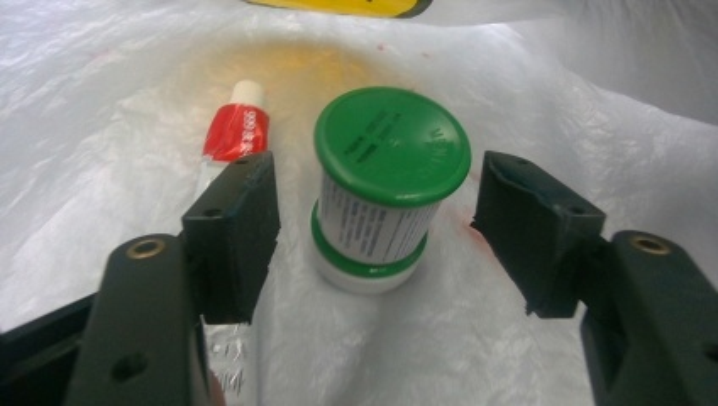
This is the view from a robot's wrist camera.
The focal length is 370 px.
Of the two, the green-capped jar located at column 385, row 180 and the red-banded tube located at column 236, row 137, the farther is the red-banded tube.
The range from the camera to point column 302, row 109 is 16.8 cm.
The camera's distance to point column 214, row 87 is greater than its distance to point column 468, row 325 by 4.6 cm.
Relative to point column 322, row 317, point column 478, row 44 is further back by 11.0 cm.
